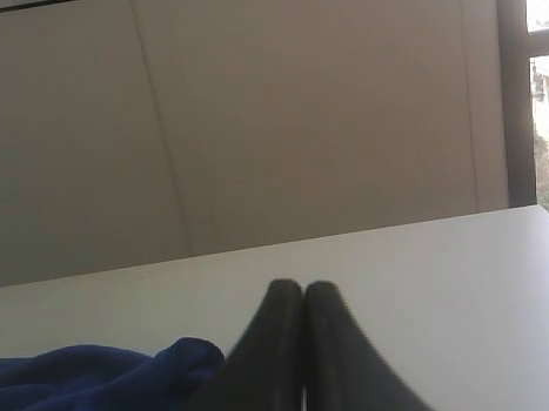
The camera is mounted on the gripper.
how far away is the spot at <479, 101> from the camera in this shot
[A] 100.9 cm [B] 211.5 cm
A
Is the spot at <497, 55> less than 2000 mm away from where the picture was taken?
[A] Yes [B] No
A
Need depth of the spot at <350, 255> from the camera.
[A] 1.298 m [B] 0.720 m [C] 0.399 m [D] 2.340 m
B
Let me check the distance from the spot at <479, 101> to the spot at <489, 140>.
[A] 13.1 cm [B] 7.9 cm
B
